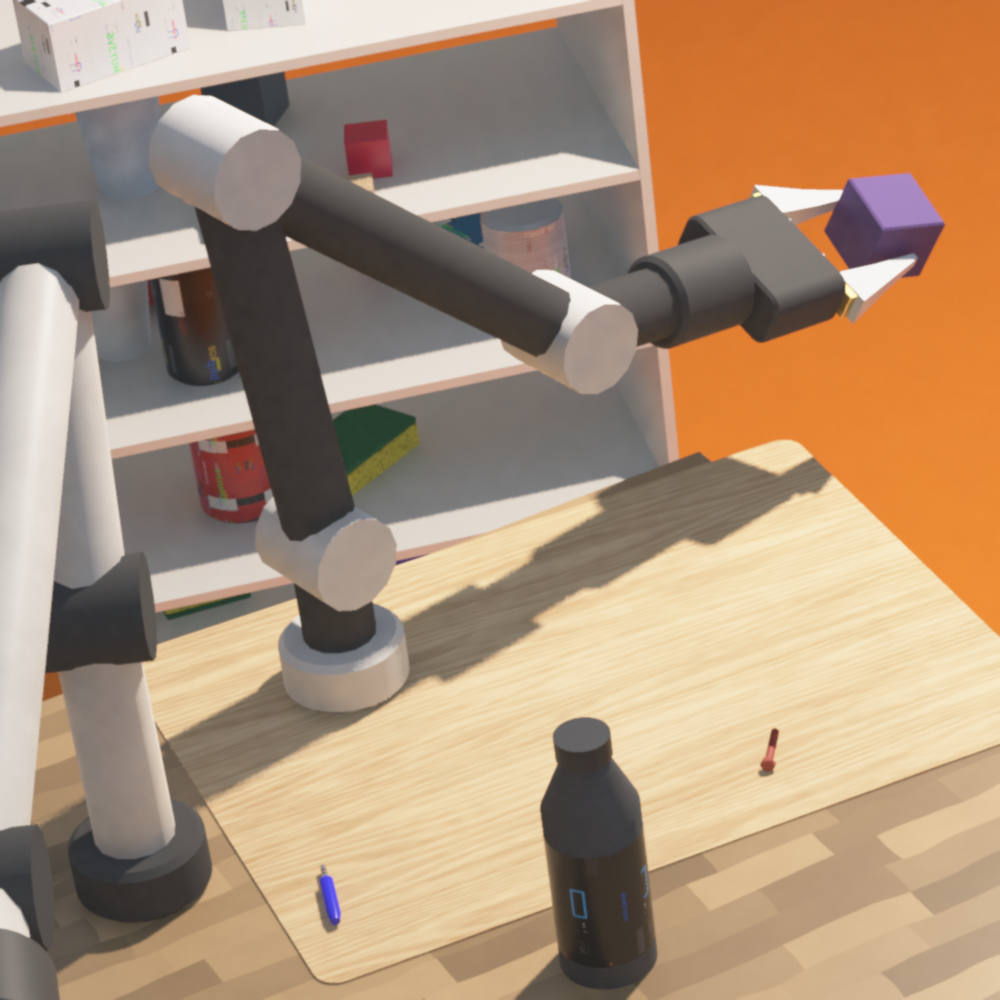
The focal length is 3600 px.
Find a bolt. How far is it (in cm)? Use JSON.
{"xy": [770, 751], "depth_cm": 204.8}
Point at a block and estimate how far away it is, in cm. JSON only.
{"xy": [883, 222], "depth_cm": 228.6}
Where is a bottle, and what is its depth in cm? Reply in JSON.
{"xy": [597, 861], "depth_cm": 185.6}
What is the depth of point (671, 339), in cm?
220.1
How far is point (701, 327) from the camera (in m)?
2.200
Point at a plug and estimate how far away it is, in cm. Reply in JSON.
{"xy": [329, 897], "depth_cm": 197.8}
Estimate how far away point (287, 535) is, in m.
2.092
